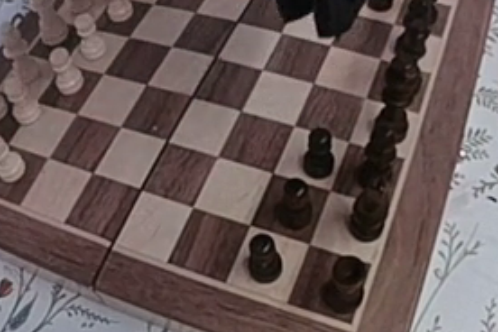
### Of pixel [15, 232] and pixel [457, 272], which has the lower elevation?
Pixel [457, 272]

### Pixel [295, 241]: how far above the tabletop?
25 millimetres

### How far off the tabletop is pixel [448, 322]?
0 millimetres

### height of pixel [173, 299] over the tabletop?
25 millimetres

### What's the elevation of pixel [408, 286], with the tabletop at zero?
24 millimetres

